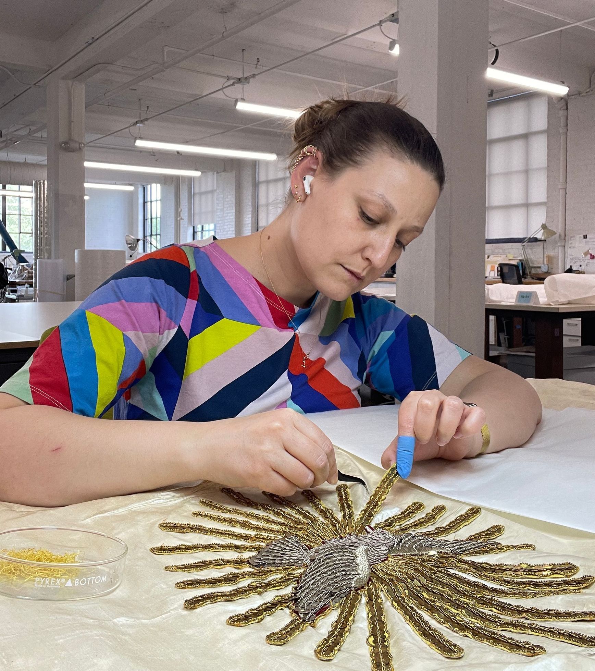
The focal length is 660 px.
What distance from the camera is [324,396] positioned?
1.18 meters

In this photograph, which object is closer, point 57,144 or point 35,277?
point 35,277

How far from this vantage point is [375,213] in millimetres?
957

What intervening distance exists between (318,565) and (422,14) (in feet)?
6.93

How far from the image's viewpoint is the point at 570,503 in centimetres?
72

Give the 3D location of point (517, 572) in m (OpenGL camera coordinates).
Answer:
(0.19, -0.20, -0.57)

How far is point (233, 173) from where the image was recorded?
1430cm

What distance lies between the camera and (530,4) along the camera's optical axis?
6488 millimetres

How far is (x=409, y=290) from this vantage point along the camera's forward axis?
232 cm

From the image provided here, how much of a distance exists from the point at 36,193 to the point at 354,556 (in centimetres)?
716

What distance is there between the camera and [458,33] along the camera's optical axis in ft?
7.32

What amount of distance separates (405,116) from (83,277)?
361cm

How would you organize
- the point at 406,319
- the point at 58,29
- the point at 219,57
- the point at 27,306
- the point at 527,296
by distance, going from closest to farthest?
the point at 406,319, the point at 27,306, the point at 527,296, the point at 58,29, the point at 219,57

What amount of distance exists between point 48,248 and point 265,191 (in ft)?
24.9

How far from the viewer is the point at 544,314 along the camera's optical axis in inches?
170

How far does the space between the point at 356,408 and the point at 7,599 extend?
0.78m

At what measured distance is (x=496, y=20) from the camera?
6852 mm

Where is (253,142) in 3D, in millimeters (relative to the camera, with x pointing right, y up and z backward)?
(-843, 3741, -12875)

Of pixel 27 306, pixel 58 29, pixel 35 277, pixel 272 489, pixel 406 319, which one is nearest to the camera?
pixel 272 489

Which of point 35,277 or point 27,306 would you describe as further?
point 35,277

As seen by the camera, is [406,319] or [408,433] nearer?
[408,433]

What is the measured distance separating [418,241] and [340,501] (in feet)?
5.35

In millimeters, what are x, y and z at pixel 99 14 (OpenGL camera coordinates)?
(-1815, 2941, -6090)
